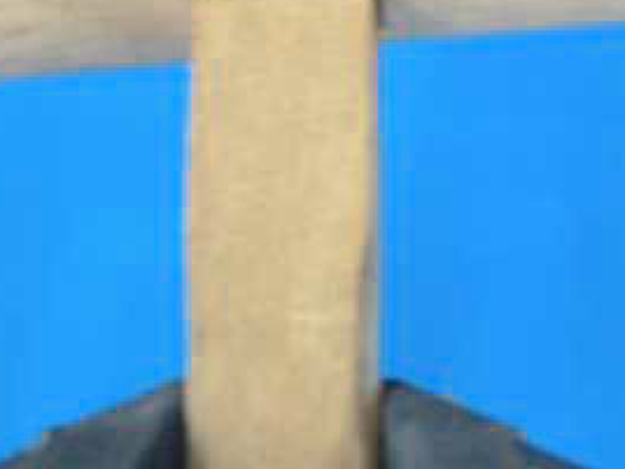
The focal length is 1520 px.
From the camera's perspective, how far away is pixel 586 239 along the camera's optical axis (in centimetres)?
36.3

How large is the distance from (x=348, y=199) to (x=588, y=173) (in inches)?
9.87

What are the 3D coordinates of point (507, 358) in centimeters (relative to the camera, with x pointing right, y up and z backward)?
(4.4, -2.8, -34.4)

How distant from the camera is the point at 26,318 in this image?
36.7 cm

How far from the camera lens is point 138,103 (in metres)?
0.41

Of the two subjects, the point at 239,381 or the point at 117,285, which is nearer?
the point at 239,381

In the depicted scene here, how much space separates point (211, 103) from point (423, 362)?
0.21 metres

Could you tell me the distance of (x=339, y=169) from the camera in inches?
5.35

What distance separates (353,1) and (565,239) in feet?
0.75

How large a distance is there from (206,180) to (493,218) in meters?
0.24

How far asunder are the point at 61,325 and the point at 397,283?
0.267 feet

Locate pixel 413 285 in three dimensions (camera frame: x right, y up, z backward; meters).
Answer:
(0.024, -0.012, -0.361)

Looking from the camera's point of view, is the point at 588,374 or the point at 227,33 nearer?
the point at 227,33

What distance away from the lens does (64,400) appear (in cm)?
35.1

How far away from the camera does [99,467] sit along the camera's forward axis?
0.10 metres

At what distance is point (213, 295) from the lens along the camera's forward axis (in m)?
0.13

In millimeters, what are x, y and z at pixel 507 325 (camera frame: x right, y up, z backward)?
(45, -21, -350)

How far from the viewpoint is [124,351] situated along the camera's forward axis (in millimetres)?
357

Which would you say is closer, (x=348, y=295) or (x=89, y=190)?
(x=348, y=295)

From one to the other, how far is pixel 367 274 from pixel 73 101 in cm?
29.0

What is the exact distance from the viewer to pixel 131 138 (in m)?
0.40
